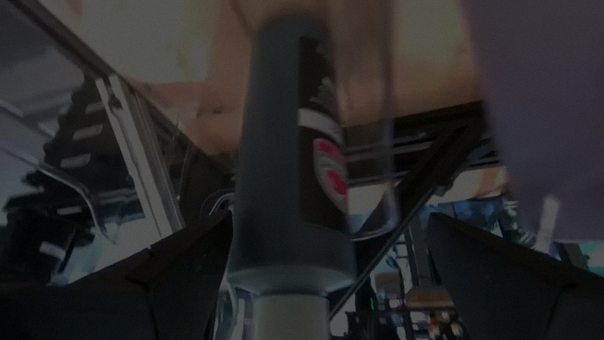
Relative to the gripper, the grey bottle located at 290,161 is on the left.
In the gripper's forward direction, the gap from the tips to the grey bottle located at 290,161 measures 1.8 centimetres.
